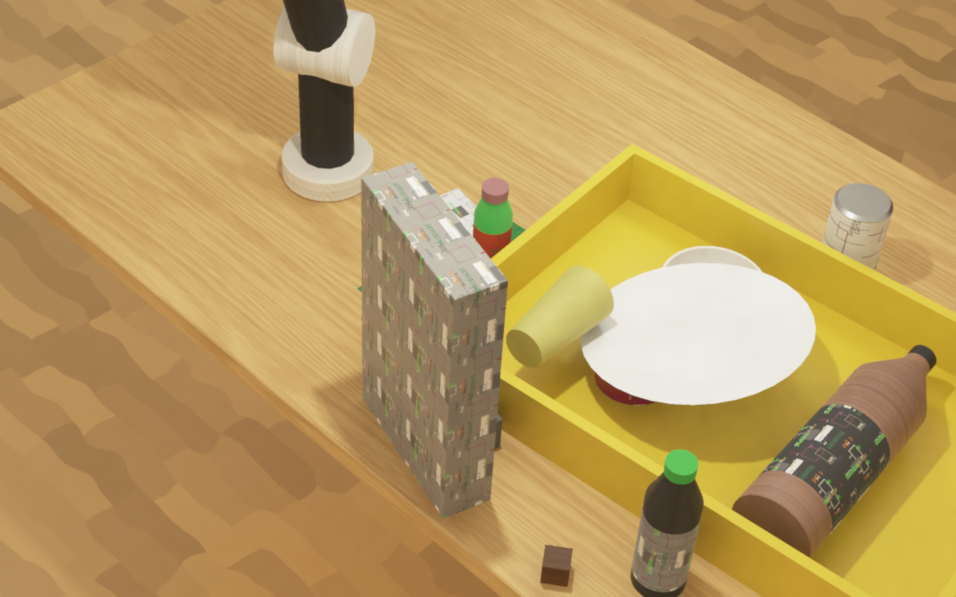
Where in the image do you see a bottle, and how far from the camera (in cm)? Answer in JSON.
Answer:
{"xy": [839, 451], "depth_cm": 161.2}

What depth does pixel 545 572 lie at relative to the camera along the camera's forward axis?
5.185 ft

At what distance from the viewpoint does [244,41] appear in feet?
7.21

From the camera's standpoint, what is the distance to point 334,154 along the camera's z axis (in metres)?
1.95

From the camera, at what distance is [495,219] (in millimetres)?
1821

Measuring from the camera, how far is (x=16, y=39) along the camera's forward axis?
3225 millimetres

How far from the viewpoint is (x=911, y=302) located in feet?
5.89

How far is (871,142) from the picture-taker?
3.12 meters

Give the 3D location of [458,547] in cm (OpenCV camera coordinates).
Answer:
(-1.9, 24.5, 162.6)

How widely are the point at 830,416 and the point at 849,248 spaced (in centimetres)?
26.8

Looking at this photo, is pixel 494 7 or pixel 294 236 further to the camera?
pixel 494 7

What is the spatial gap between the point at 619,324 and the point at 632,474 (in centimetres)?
21.9

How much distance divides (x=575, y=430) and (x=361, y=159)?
0.51 metres

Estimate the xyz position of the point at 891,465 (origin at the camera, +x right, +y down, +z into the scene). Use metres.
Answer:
(0.429, 0.173, 1.716)

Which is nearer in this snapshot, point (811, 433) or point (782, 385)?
point (811, 433)

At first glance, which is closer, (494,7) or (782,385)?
(782,385)

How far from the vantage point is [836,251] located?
1.84m

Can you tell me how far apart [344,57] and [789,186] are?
1.912 ft
